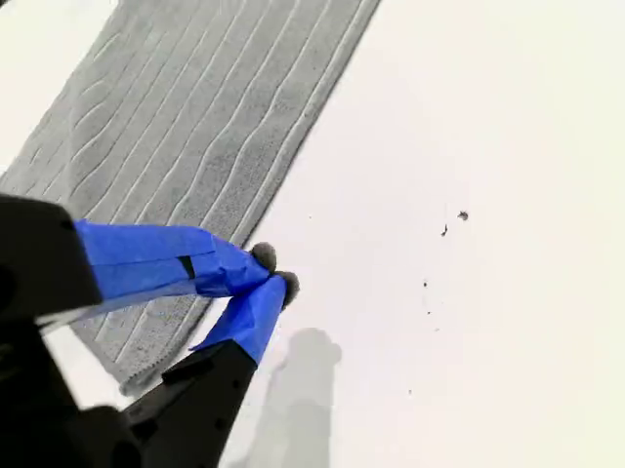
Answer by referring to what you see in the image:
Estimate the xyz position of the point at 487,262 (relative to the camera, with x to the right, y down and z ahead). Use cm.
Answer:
(5.7, 1.0, 14.7)

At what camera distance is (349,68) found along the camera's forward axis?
19.9 cm

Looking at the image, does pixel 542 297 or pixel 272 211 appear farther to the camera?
pixel 272 211

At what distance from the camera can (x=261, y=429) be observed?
167 mm

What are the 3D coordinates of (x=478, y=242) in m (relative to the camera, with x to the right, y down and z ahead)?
(0.055, 0.003, 0.150)

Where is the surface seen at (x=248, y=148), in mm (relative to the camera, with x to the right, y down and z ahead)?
(-32, -40, 209)

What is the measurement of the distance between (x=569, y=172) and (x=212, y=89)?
17.4cm

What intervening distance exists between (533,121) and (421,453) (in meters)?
0.117

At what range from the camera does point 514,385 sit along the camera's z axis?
0.433 ft

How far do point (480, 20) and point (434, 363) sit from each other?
5.26 inches

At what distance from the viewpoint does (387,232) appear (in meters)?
0.167

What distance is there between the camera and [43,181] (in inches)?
10.72

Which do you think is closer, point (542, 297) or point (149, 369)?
point (542, 297)

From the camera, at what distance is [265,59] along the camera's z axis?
22.5 cm

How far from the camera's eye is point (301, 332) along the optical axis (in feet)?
0.561

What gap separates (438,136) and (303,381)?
0.106 meters

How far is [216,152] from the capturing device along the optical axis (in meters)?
0.217

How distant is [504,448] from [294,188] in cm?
12.2

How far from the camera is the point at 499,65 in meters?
0.169

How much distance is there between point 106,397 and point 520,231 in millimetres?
188
